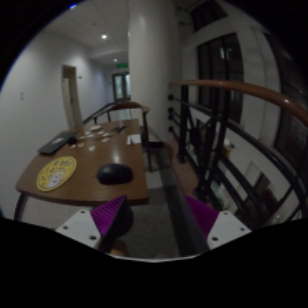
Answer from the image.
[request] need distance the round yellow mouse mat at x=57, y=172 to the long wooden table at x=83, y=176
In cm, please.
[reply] 14.7cm
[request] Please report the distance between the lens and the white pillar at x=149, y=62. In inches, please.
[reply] 50.5in
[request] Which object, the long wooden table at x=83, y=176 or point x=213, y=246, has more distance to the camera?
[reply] the long wooden table at x=83, y=176
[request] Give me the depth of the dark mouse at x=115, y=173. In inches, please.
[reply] 12.8in
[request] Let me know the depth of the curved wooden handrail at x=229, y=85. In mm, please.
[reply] 363mm
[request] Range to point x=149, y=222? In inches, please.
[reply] 37.6in
